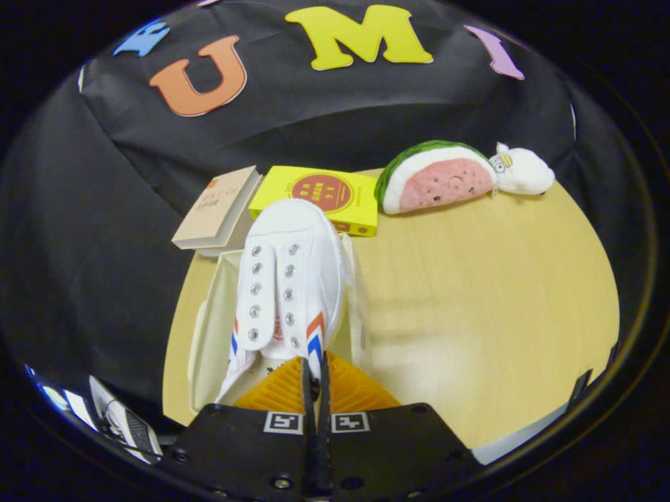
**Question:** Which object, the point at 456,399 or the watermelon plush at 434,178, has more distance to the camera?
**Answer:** the watermelon plush at 434,178

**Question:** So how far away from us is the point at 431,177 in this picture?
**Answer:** about 0.394 meters

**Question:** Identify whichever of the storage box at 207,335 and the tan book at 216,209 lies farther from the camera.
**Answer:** the tan book

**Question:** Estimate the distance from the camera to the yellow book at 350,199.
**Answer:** about 0.465 meters

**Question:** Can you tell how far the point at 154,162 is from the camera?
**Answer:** about 0.555 meters

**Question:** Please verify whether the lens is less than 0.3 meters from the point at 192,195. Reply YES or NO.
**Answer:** NO

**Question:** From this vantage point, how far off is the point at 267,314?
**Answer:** about 0.137 meters

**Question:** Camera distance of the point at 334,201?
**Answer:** about 0.455 meters

